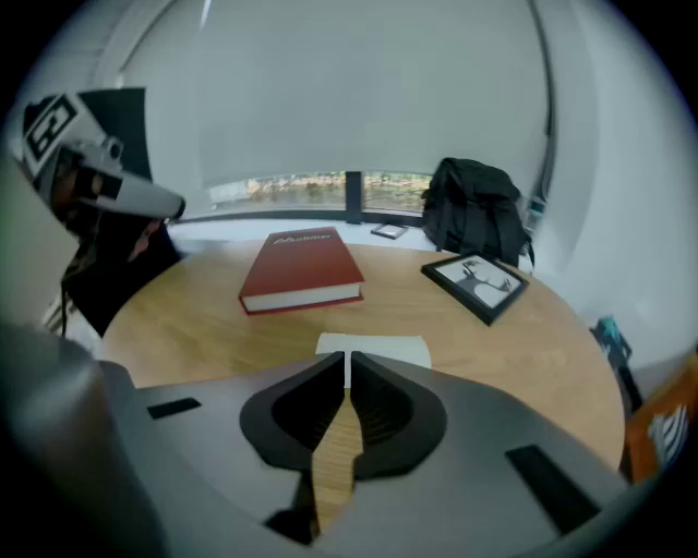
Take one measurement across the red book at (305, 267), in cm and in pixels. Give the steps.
Actual size ≈ 16.7 cm
Endpoints: (247, 275), (353, 262)
Size in pixels = √((353 - 247)² + (275 - 262)²) = 107 px
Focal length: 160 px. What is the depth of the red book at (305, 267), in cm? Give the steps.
Distance = focal length × actual size / size in pixels = 160 × 16.7 / 107 = 25.0 cm
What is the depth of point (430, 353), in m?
0.16
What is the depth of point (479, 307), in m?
0.20
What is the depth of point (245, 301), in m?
0.20
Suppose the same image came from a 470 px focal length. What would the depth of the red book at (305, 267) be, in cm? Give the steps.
Distance = focal length × actual size / size in pixels = 470 × 16.7 / 107 = 73.4 cm
